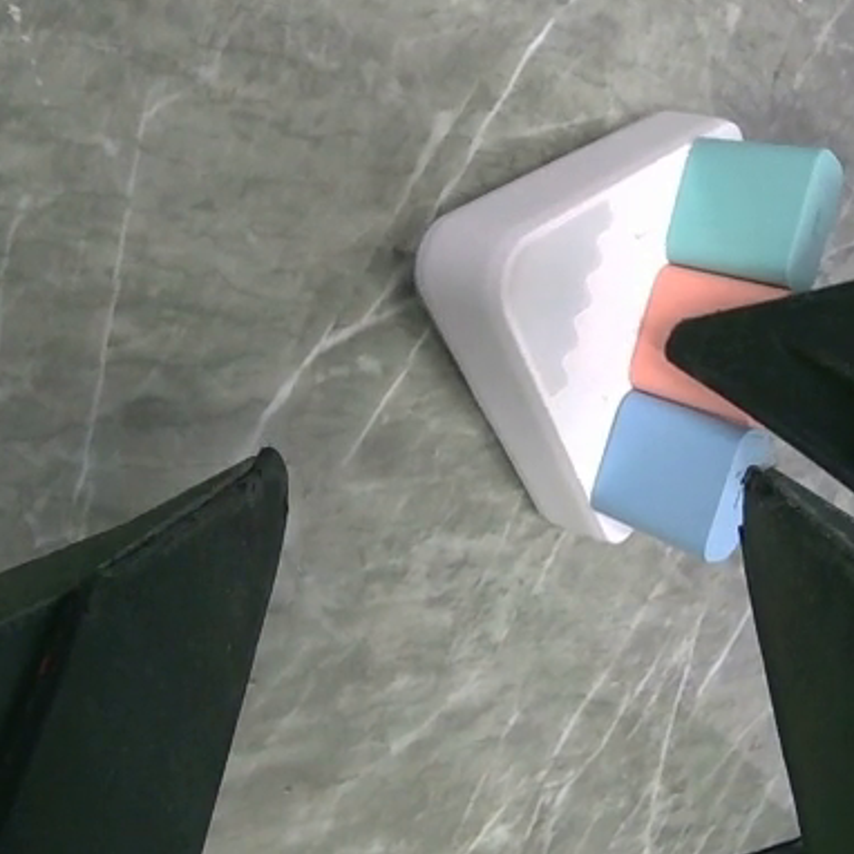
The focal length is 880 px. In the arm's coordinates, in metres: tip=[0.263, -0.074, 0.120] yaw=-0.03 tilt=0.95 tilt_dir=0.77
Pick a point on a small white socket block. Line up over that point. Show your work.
Small white socket block: pixel (533, 276)
Spot straight below the gripper: (228, 363)
Offset right in the picture ≈ 0.066 m
Offset up in the picture ≈ 0.021 m
Picture right, in the arm's axes = (cos(yaw), sin(yaw)) = (cos(-0.03), sin(-0.03)) = (1.000, -0.030)
Picture up, in the arm's axes = (-sin(yaw), cos(yaw)) = (0.030, 1.000)
Move = offset right × picture right + offset up × picture up = 0.066 × (1.000, -0.030) + 0.021 × (0.030, 1.000) = (0.067, 0.019) m
Target = tip + move = (0.263, -0.074) + (0.067, 0.019) = (0.330, -0.055) m
Distance to move = √(0.067² + 0.019²) = 0.070 m
Lined up before the move (within 0.02 m)? 0.070 ≥ 0.02, so no
